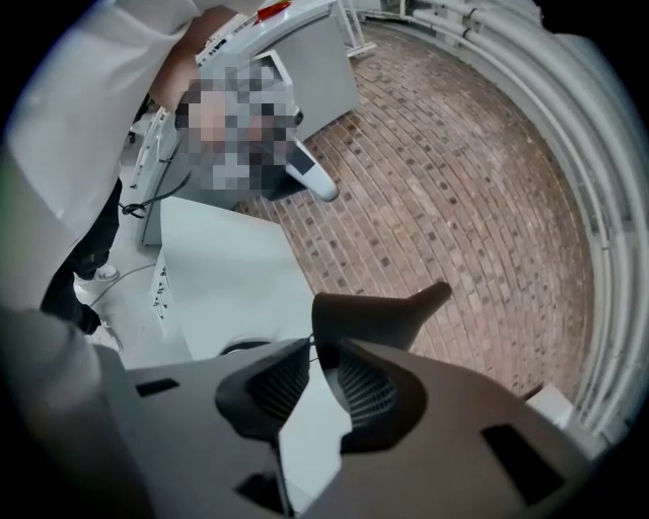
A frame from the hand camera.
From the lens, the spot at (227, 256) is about 45.7 cm away.
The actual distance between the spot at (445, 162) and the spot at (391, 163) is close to 26.1 cm.
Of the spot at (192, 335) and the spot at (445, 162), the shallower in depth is the spot at (192, 335).
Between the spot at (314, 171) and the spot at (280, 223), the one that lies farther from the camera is the spot at (280, 223).
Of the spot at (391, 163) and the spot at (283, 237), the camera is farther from the spot at (283, 237).
